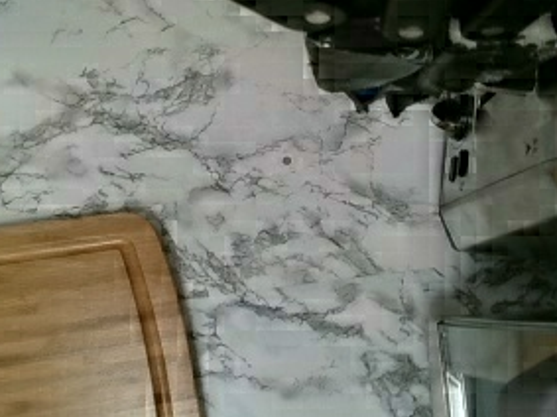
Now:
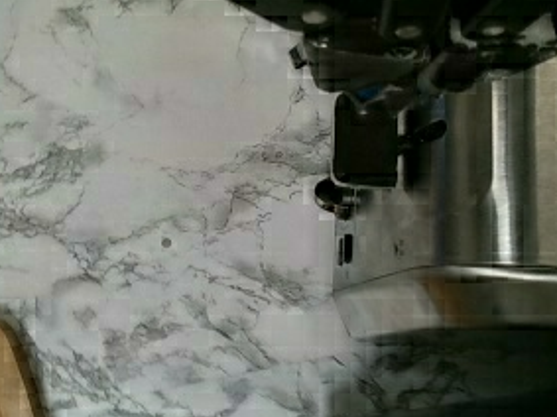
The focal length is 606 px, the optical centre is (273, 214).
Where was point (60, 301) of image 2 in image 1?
[194, 207]
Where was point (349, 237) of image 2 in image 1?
[465, 152]
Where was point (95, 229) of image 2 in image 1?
[225, 145]
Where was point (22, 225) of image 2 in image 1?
[163, 139]
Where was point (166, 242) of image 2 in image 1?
[286, 160]
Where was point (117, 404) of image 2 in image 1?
[242, 296]
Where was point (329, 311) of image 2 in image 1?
[432, 228]
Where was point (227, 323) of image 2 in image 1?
[339, 234]
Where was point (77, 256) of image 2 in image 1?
[210, 169]
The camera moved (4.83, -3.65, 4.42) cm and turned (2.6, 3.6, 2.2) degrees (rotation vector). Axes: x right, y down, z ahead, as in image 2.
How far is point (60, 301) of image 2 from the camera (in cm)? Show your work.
Same point in image 1: (194, 207)
Lens distortion: small
Without the rotation = (194, 207) rotated by (-2.6, -3.6, -2.2) degrees = (155, 238)
Parallax in x = 155 − 60 = 95 px
Pixels from centre = 155 − 273 = -118 px
Depth = (focal length × move right − pixels from centre × move ahead) ÷ parallax = (606 × 4.83 − (-118) × 4.42) ÷ 95 = (2926.98 − (-521.56)) ÷ 95 = 3448.54 ÷ 95 = 36.3 cm
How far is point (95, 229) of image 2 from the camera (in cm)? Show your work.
Same point in image 1: (225, 145)
Lens distortion: small
Without the rotation = (225, 145) rotated by (-2.6, -3.6, -2.2) degrees = (185, 175)
Parallax in x = 185 − 95 = 90 px
Pixels from centre = 185 − 273 = -88 px
Depth = (focal length × move right − pixels from centre × move ahead) ÷ parallax = (606 × 4.83 − (-88) × 4.42) ÷ 90 = (2926.98 − (-388.96)) ÷ 90 = 3315.94 ÷ 90 = 36.8 cm
